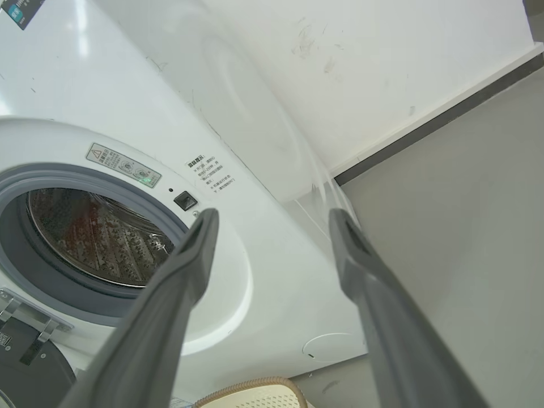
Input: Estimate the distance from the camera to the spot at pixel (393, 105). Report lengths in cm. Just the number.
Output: 83.7
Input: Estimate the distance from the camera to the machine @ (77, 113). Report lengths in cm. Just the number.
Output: 26.7
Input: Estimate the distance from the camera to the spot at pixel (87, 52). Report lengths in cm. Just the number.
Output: 23.7
